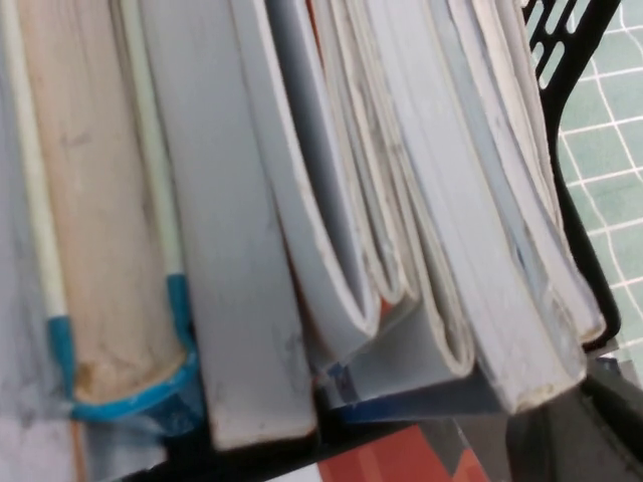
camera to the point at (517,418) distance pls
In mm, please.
Approximately 106 millimeters

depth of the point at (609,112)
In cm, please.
Approximately 52.4 centimeters

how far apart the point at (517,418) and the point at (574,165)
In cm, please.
Approximately 43.6 centimeters

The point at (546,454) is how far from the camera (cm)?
Approximately 8.1 centimeters

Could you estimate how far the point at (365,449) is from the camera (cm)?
Approximately 31.1 centimeters

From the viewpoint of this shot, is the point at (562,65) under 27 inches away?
Yes

